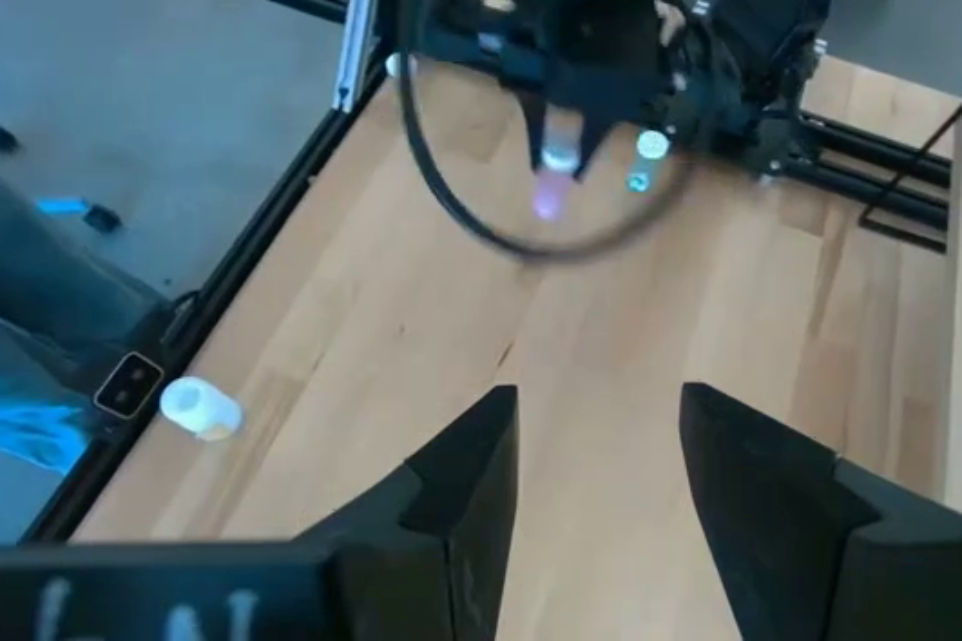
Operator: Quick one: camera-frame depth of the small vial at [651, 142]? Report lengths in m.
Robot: about 0.523 m
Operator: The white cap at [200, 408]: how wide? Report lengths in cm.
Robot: about 3.5 cm
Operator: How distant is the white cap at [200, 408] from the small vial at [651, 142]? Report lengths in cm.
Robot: about 41.8 cm
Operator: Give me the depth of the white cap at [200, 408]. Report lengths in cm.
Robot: about 40.8 cm
